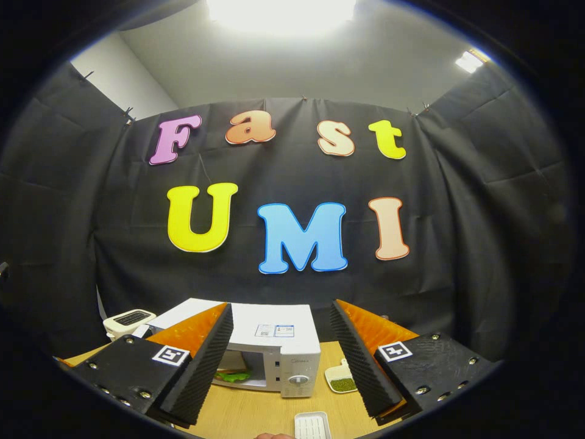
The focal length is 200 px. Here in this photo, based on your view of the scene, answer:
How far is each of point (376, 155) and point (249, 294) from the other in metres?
0.942

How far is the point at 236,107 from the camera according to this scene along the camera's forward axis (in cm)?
86.5

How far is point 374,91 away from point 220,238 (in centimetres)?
250.9

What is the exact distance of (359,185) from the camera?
0.837 metres

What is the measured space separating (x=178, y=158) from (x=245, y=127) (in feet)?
1.216

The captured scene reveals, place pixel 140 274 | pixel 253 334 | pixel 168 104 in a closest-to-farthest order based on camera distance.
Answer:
pixel 253 334 → pixel 140 274 → pixel 168 104

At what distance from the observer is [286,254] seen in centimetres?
76.2

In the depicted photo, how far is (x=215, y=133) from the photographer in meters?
0.825

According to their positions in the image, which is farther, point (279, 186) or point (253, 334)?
point (279, 186)

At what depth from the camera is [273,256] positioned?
0.753m

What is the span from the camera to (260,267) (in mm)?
738

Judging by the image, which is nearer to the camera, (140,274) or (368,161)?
(140,274)

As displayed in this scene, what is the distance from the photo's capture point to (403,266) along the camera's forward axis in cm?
75.3

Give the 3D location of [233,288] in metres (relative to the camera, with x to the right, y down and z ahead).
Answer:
(-0.232, 0.315, 0.711)

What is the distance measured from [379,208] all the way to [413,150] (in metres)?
0.490

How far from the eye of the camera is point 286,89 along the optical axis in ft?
5.985

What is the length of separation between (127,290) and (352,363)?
3.107 ft

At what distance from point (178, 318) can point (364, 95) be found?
9.148 feet

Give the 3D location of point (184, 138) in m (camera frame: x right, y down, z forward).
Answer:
(-0.535, -0.473, 0.791)

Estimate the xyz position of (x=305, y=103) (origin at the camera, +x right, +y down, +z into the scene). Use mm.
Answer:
(88, -738, 917)

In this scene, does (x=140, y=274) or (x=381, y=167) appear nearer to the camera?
(x=140, y=274)

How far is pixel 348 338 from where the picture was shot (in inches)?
3.96

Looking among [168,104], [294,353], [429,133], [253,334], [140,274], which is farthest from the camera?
[168,104]
